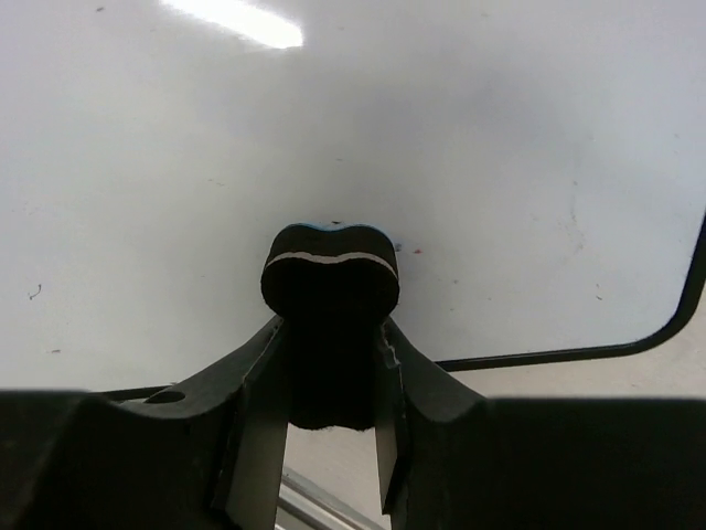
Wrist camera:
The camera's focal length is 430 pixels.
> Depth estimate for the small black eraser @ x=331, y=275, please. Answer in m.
0.124
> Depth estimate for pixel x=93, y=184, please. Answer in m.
0.190
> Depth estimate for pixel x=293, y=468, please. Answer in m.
0.225
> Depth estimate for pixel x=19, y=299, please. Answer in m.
0.231
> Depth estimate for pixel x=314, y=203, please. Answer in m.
0.167
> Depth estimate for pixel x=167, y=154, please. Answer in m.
0.175
